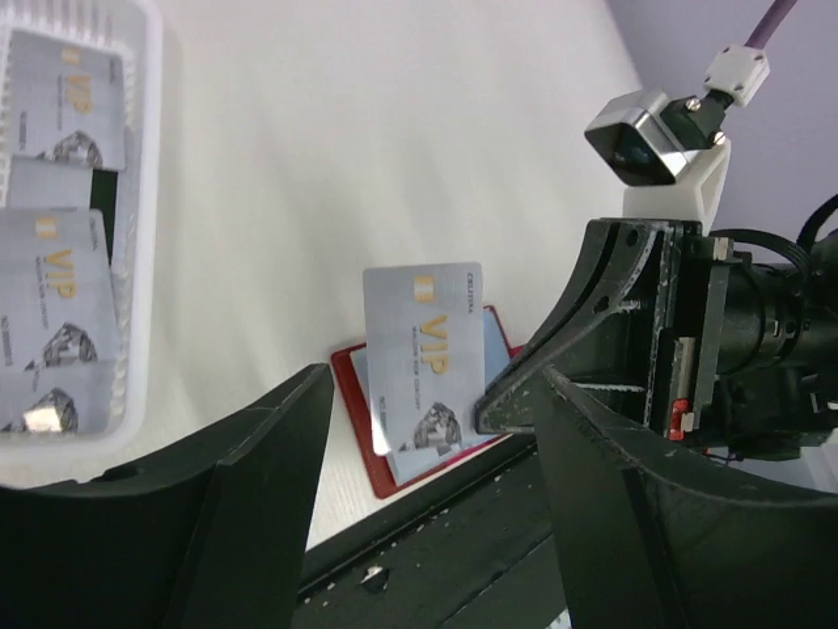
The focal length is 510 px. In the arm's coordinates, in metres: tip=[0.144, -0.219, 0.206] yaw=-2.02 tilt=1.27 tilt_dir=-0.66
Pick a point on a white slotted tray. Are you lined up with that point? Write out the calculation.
White slotted tray: pixel (123, 26)
Where the gripper would land, going straight down: (253, 438)
Offset right in the picture ≈ -0.113 m
Offset up in the picture ≈ 0.248 m
Picture right, in the arm's axes = (cos(yaw), sin(yaw)) = (cos(-2.02), sin(-2.02)) = (-0.434, -0.901)
Picture up, in the arm's axes = (-sin(yaw), cos(yaw)) = (0.901, -0.434)
Move = offset right * picture right + offset up * picture up = -0.113 * (-0.434, -0.901) + 0.248 * (0.901, -0.434) = (0.272, -0.006) m
New position = tip + move = (0.144, -0.219) + (0.272, -0.006) = (0.416, -0.225) m
Length of the move = sqrt(0.272^2 + (-0.006)^2) = 0.272 m
Lined up (within 0.02 m)? 0.272 >= 0.02, so no
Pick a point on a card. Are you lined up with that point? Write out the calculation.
Card: pixel (423, 311)
Where the gripper would land, going straight down: (253, 438)
Offset right in the picture ≈ 0.032 m
Offset up in the picture ≈ 0.044 m
Picture right, in the arm's axes = (cos(yaw), sin(yaw)) = (cos(-2.02), sin(-2.02)) = (-0.434, -0.901)
Picture up, in the arm's axes = (-sin(yaw), cos(yaw)) = (0.901, -0.434)
Move = offset right * picture right + offset up * picture up = 0.032 * (-0.434, -0.901) + 0.044 * (0.901, -0.434) = (0.026, -0.048) m
New position = tip + move = (0.144, -0.219) + (0.026, -0.048) = (0.170, -0.267) m
Length of the move = sqrt(0.026^2 + (-0.048)^2) = 0.055 m
Lined up (within 0.02 m)? 0.055 >= 0.02, so no
